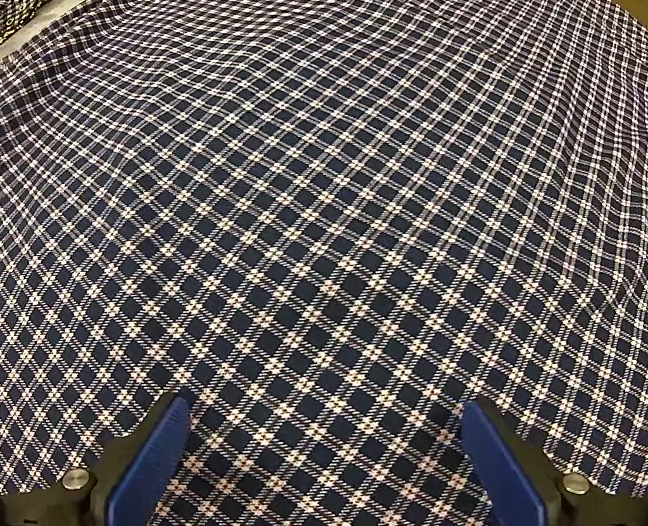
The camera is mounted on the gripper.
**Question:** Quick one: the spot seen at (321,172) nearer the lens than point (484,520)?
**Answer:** No

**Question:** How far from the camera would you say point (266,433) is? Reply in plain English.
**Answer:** That's 127mm.

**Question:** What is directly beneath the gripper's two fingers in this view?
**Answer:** A piece of checked cloth is beneath the gripper's two fingers.

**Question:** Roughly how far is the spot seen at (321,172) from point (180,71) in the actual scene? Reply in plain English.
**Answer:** ~127mm

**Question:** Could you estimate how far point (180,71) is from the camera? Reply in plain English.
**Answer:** The camera is 216mm from point (180,71).

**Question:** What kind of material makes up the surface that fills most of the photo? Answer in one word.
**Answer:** Fabric

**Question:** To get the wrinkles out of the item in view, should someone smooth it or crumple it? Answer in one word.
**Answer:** Smooth

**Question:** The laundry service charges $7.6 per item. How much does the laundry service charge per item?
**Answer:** The laundry service charges $7.6 per item.

